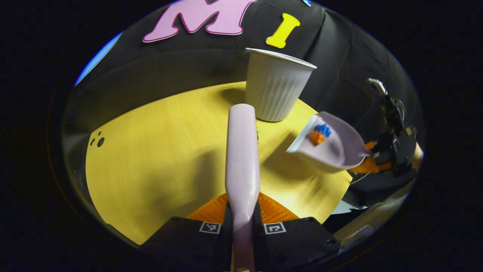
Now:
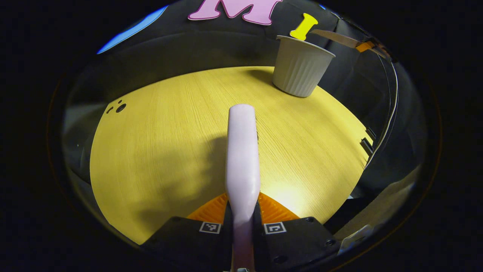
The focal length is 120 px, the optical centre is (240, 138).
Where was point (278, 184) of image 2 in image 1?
hidden
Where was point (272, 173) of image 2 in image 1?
hidden
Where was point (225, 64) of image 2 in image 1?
[195, 85]
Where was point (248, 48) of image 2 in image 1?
[218, 65]
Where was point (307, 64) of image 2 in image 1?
[280, 84]
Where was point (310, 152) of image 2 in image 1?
[280, 189]
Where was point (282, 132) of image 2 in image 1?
hidden
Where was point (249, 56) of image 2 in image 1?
[220, 74]
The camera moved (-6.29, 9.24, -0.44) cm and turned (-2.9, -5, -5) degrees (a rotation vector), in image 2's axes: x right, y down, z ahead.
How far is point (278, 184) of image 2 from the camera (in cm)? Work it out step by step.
Same point in image 1: hidden, so can't triangulate
Depth ~ 19.8 cm
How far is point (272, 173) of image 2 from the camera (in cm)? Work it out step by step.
Same point in image 1: hidden, so can't triangulate
Depth ~ 21.2 cm
